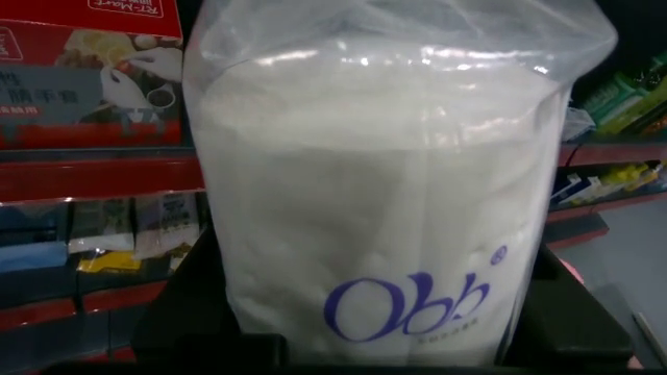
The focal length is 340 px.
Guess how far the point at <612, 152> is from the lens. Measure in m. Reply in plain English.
The point at <612, 152> appears at a camera distance of 0.774 meters.

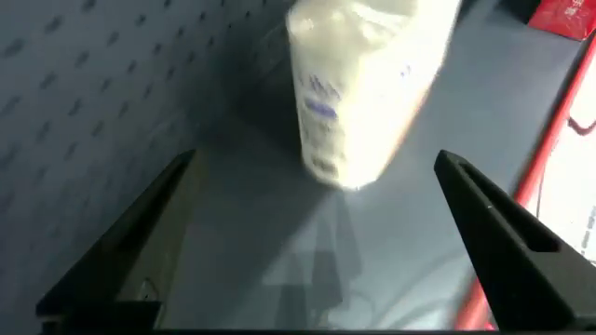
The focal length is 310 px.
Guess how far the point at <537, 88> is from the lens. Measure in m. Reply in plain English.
The point at <537, 88> appears at a camera distance of 0.347 meters.

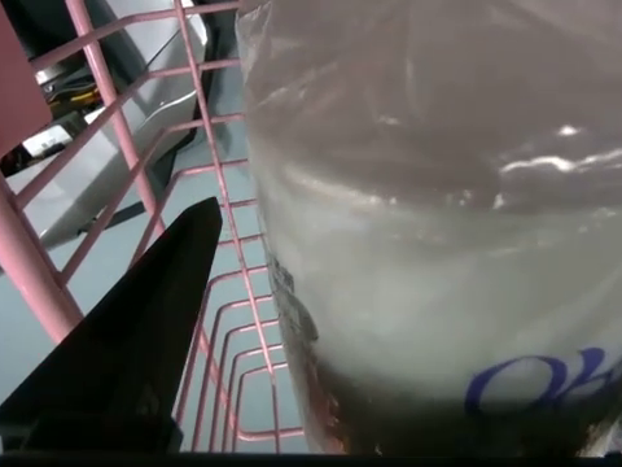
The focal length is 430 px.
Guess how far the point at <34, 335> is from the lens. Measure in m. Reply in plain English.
The point at <34, 335> appears at a camera distance of 0.827 meters.

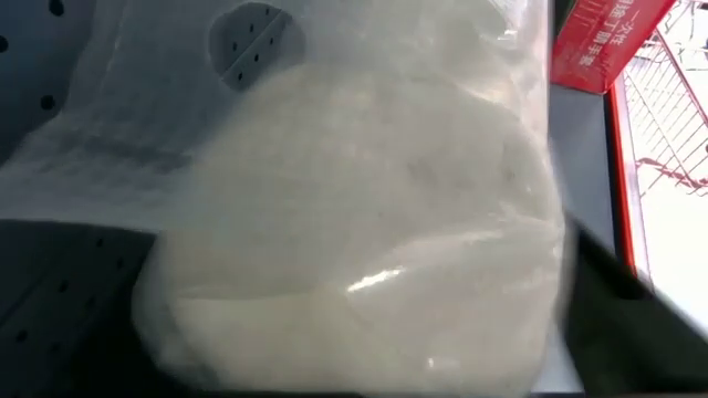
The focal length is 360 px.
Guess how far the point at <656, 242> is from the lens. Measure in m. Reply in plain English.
The point at <656, 242> appears at a camera distance of 0.269 meters.

